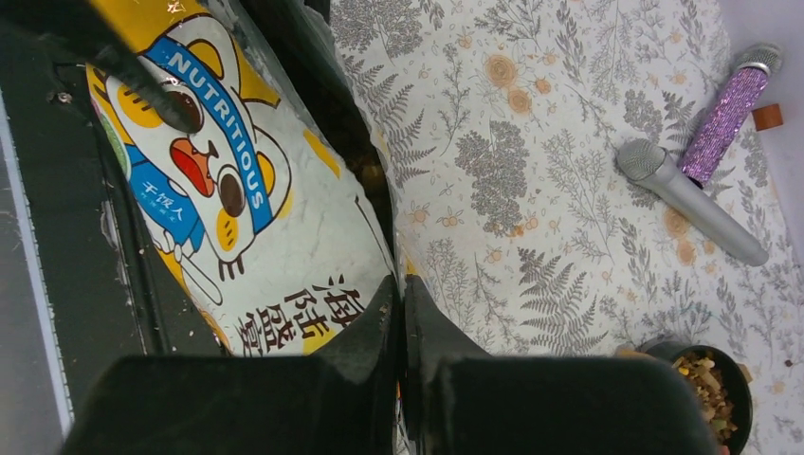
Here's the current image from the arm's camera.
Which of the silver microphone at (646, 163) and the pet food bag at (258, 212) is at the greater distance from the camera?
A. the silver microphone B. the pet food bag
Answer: A
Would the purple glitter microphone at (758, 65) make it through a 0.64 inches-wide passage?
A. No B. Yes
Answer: A
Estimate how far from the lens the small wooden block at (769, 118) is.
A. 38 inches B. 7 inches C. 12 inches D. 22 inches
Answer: D
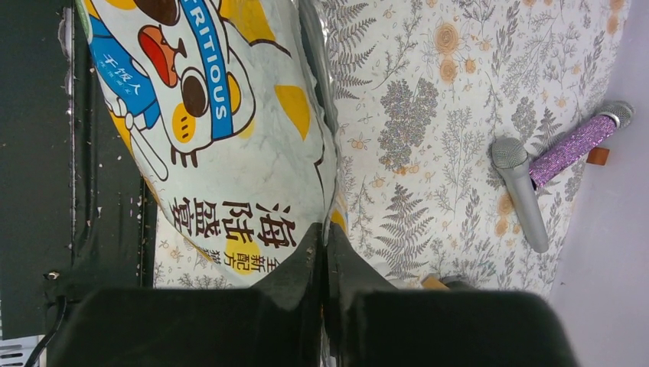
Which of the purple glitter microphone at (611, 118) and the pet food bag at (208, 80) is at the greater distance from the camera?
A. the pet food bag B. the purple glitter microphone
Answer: B
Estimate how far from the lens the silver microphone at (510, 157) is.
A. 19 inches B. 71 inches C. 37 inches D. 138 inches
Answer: A
